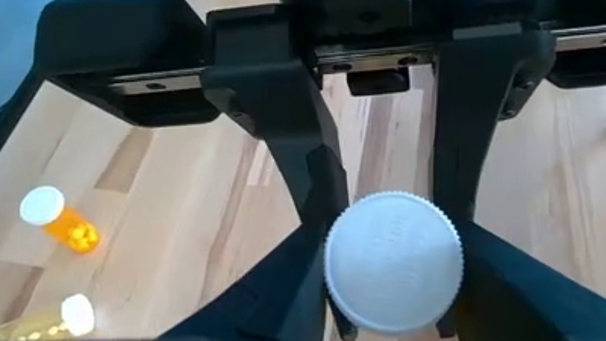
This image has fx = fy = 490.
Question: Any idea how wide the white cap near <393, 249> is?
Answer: About 2.5 centimetres.

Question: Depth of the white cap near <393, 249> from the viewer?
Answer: About 8.8 centimetres.

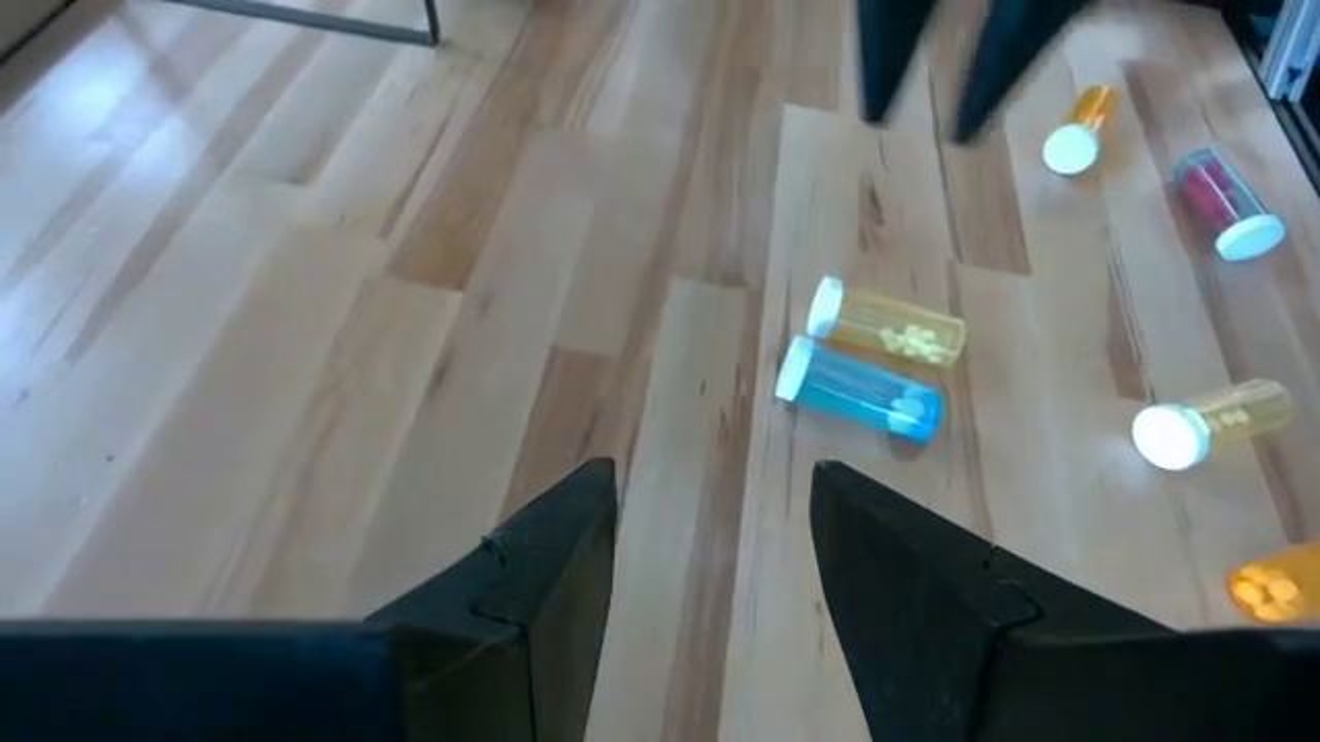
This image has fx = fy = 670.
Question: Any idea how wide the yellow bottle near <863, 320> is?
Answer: About 2.4 centimetres.

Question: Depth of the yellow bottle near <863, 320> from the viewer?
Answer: About 29.7 centimetres.

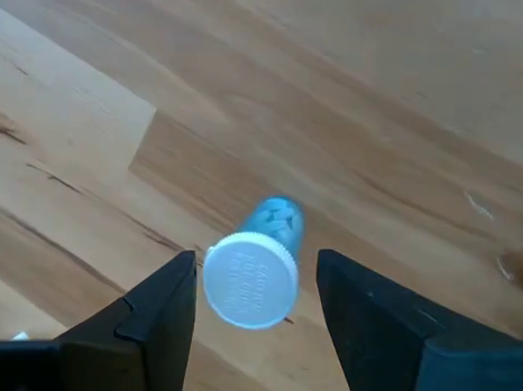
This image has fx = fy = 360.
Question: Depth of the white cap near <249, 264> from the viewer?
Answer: About 9.4 centimetres.

